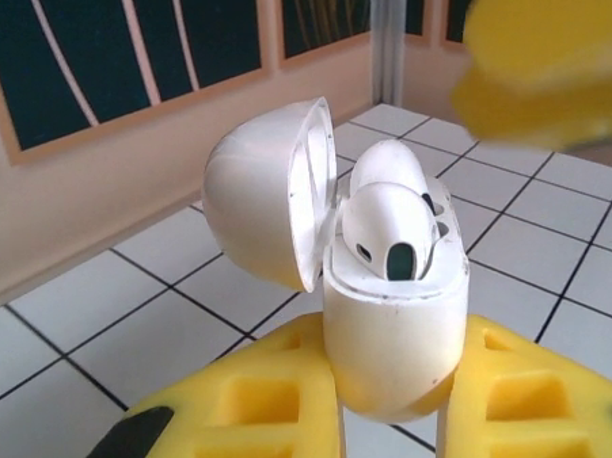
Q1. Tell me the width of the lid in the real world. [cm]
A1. 1.9 cm.

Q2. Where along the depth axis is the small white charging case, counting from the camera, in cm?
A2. 6.6 cm.

